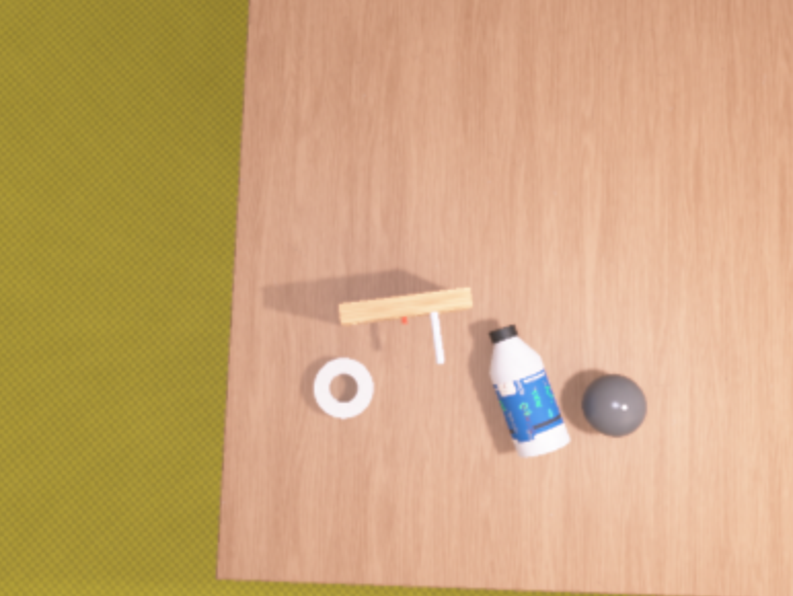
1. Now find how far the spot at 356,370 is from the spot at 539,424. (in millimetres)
199 mm
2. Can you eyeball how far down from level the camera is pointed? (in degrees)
86 deg
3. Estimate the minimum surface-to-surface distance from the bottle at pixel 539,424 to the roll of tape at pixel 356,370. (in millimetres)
126 mm
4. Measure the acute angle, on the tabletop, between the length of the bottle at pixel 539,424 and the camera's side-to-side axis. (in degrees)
71 deg
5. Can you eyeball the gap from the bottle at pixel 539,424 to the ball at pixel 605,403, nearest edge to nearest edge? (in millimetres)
23 mm
